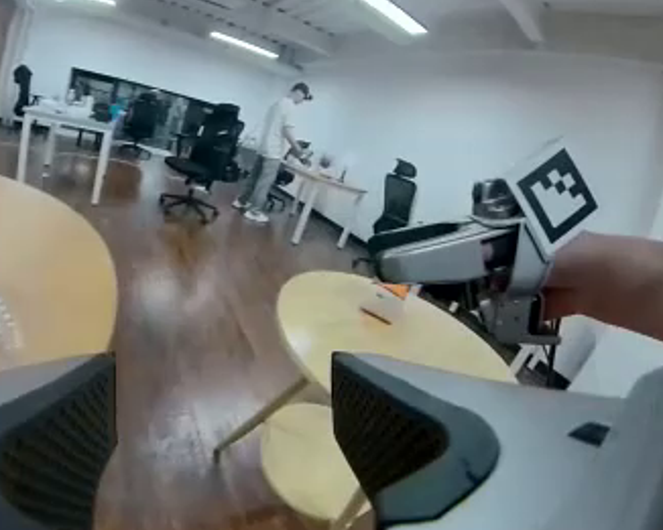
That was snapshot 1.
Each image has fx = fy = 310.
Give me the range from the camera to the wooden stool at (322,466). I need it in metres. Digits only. 0.83
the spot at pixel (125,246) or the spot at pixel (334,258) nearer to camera spot at pixel (125,246)
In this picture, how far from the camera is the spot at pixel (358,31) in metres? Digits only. 4.01
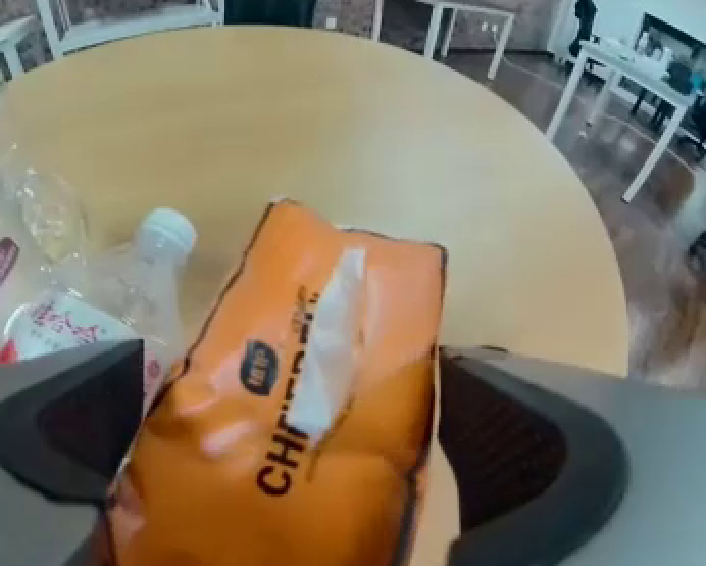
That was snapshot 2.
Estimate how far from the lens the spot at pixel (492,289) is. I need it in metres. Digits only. 0.22
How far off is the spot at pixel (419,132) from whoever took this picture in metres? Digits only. 0.33
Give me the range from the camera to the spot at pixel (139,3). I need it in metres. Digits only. 1.17
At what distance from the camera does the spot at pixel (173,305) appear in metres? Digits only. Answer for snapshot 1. 1.56
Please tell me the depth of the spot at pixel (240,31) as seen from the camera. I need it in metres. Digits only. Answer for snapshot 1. 4.43
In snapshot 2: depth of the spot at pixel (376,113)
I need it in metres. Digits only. 0.34
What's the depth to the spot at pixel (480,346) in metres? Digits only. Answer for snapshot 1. 0.84
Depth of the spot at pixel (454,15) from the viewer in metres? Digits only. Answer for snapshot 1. 2.83
